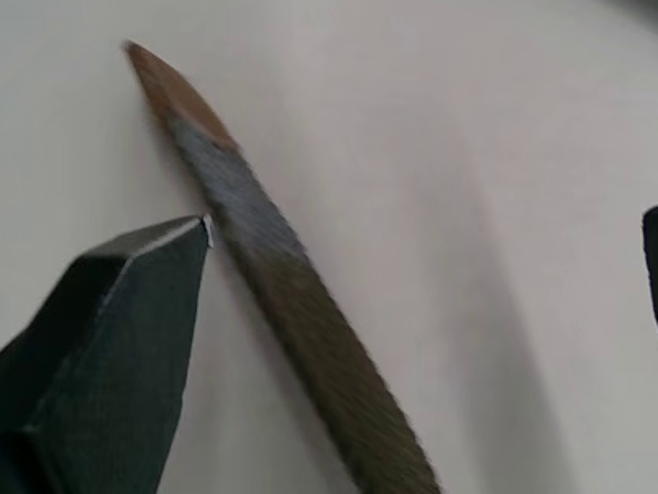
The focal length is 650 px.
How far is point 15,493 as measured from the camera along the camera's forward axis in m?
0.061

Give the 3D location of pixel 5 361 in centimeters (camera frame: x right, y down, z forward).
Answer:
(-3.0, 1.1, 6.5)

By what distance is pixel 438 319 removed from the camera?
0.149 meters

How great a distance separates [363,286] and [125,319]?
8.7 cm

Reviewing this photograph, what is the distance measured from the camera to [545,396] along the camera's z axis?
0.135m

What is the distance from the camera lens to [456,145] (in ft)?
0.571

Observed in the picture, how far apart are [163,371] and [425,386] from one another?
0.233 ft

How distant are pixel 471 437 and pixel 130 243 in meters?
0.085

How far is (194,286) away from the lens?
0.100m

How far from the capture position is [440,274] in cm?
15.5

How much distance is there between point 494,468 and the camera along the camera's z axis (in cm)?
13.0

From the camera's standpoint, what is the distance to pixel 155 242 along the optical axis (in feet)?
0.274

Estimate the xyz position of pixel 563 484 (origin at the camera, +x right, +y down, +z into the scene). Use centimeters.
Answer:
(4.6, 4.7, 12.6)

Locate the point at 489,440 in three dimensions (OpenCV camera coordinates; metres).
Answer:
(0.034, 0.040, 0.134)

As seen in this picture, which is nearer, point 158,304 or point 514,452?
point 158,304

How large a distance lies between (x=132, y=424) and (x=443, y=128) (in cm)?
12.6

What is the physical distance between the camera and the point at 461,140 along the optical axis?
175mm

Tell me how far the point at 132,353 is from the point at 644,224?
7.5 centimetres

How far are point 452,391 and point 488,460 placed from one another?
0.63 inches
